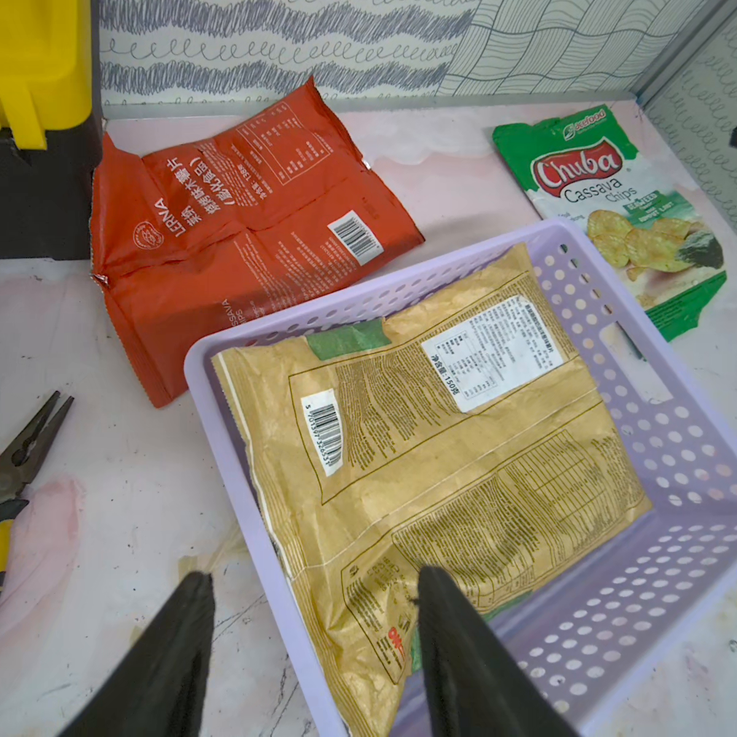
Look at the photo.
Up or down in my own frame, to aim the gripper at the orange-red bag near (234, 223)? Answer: up
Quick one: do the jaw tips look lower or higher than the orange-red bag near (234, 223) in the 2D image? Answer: lower
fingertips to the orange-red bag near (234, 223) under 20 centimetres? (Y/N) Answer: N
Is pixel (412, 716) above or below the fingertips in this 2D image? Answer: below
